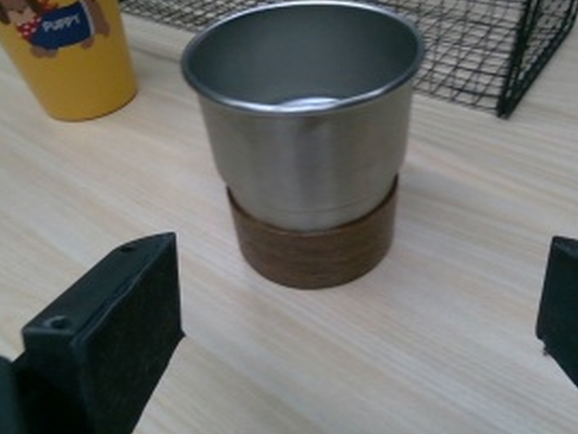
the spot at <456, 65> camera distance (centimeters) = 30.1
the spot at <273, 389> camera distance (centimeters) = 15.6
the spot at <368, 153> camera distance (centimeters) = 14.2
the spot at <316, 366> camera distance (centimeters) = 16.0
the spot at <525, 250> camera distance (centimeters) = 18.7
the spot at <33, 368> camera distance (centimeters) = 6.3
